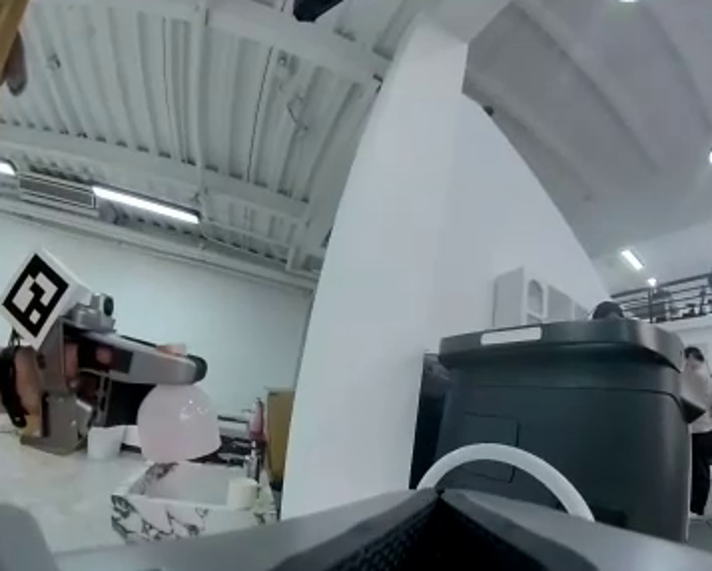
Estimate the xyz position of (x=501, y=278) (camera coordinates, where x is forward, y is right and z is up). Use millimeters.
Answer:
(2028, 1036, 80)

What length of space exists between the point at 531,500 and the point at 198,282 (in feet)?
14.335

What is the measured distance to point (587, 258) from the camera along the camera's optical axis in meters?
2.616

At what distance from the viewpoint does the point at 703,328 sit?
259.1 cm

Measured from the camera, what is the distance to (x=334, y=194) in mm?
2466

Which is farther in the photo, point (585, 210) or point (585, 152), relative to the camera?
point (585, 210)

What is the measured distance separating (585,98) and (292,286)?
4.791 meters

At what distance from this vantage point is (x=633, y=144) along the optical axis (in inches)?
129.63

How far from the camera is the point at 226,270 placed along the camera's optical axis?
4120mm

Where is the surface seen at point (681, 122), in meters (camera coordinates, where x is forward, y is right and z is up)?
(2.561, 4.227, 2.664)

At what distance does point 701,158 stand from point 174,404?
241.85 inches

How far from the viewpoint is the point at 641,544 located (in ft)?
0.111

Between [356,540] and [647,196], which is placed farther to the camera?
[647,196]

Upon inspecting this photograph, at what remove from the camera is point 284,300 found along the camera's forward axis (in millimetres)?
4210

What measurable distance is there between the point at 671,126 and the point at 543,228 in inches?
128.47

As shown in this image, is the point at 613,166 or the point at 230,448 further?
the point at 613,166

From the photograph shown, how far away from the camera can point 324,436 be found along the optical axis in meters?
0.563

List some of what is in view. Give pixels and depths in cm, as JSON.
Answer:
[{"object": "bottle", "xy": [180, 420], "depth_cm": 25.7}]
